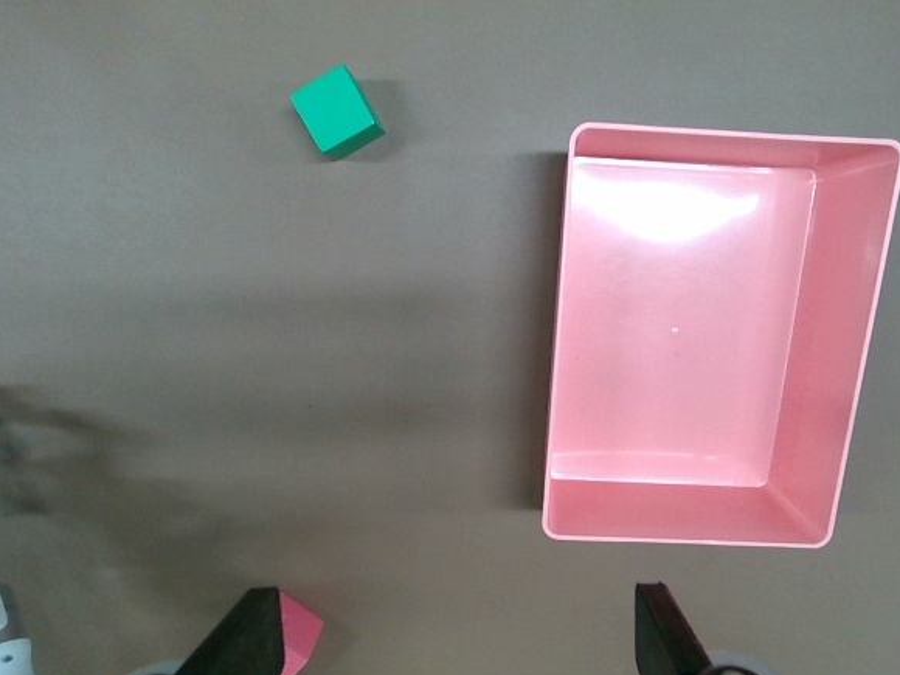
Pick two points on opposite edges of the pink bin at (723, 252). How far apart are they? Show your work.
Physical size ≈ 25.2 cm
Edge pixels: (555, 327), (866, 349)
Apparent size = sqrt((866 - 555)^2 + (349 - 327)^2) = 312 px
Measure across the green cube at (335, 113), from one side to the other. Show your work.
Physical size ≈ 4.9 cm
Edge pixels: (309, 129), (364, 98)
Apparent size = sqrt((364 - 309)^2 + (129 - 98)^2) = 63 px
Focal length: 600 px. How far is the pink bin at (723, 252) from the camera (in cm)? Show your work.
Distance = focal length * physical size / apparent size = 600 * 25.2 / 312 = 48.5 cm
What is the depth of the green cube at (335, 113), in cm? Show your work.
Distance = focal length * physical size / apparent size = 600 * 4.9 / 63 = 46.7 cm
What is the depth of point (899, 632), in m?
0.63
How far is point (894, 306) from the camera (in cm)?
54.8
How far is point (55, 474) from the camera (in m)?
0.58
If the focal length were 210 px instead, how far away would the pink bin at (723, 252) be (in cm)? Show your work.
Distance = focal length * physical size / apparent size = 210 * 25.2 / 312 = 17.0 cm
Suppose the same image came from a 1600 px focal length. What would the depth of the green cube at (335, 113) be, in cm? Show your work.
Distance = focal length * physical size / apparent size = 1600 * 4.9 / 63 = 124.4 cm
